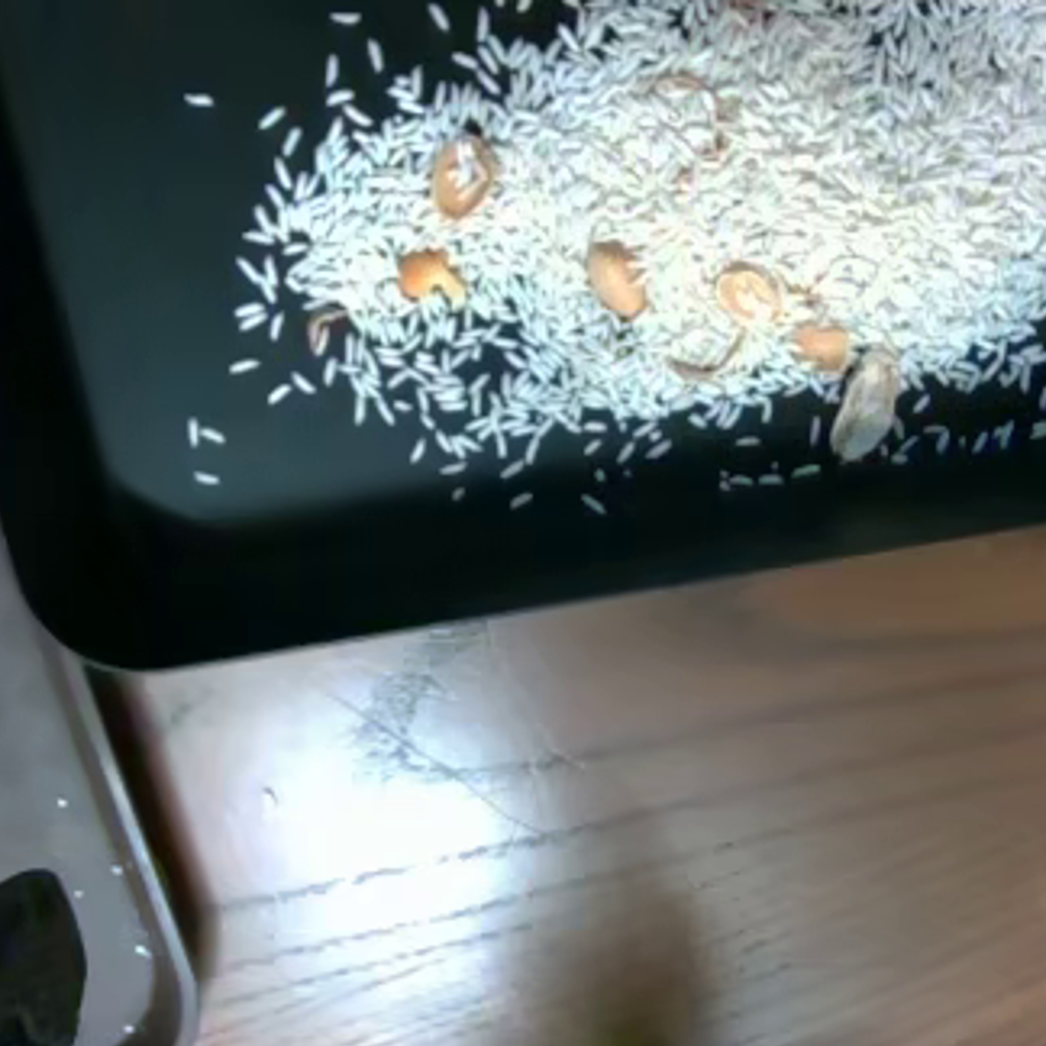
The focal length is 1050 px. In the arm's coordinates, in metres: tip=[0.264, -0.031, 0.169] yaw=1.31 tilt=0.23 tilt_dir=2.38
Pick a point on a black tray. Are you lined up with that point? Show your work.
Black tray: pixel (79, 192)
Going straight down, the gripper lands at: (501, 556)
Error right in the image: about -0.096 m
Error up in the image: about 0.086 m
Image right, in the arm's axes = (cos(yaw), sin(yaw)) = (cos(1.31), sin(1.31)) = (0.258, 0.966)
Image up, in the arm's axes = (-sin(yaw), cos(yaw)) = (-0.966, 0.258)
Move = error right * image right + error up * image up = -0.096 * (0.258, 0.966) + 0.086 * (-0.966, 0.258) = (-0.108, -0.071) m
New position = tip + move = (0.264, -0.031) + (-0.108, -0.071) = (0.156, -0.102) m
Length of the move = sqrt((-0.108)^2 + (-0.071)^2) = 0.129 m
Lined up (within 0.02 m)? 0.129 >= 0.02, so no
